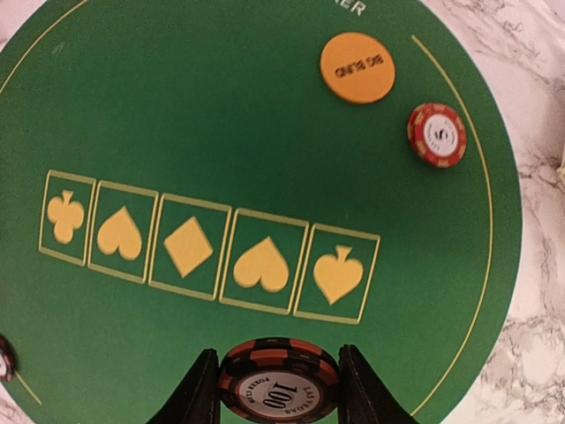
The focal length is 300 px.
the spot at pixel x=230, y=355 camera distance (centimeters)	8
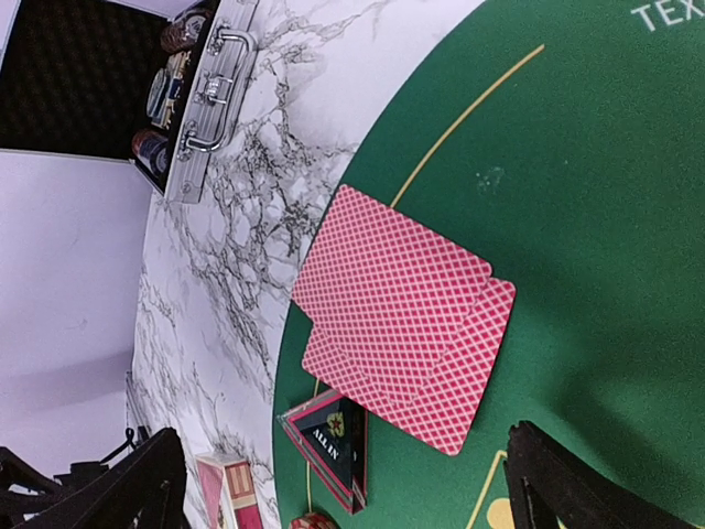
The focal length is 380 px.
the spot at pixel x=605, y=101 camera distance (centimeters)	9
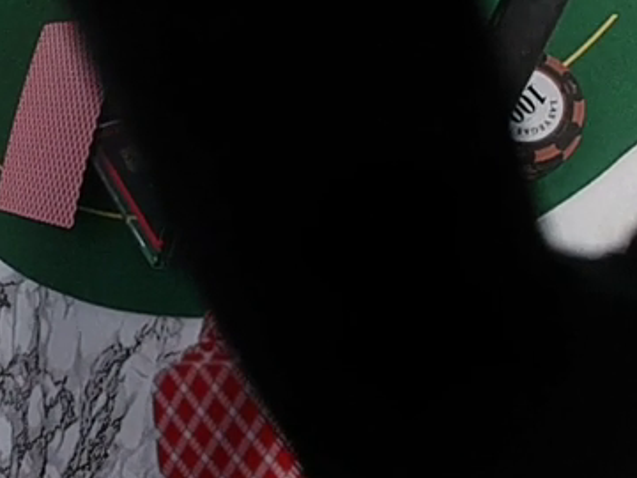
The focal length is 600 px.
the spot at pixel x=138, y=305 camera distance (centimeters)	23
